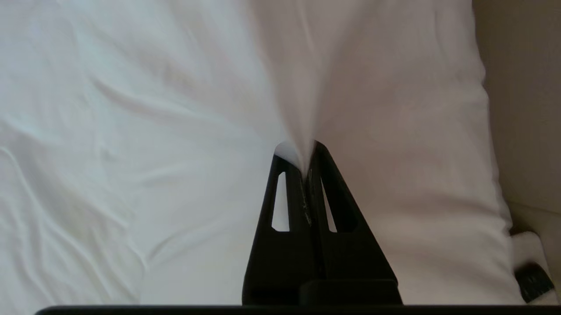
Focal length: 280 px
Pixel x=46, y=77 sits 0.350m from the camera.
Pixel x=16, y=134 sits 0.351m from the camera.
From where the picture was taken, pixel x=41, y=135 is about 0.352m away.
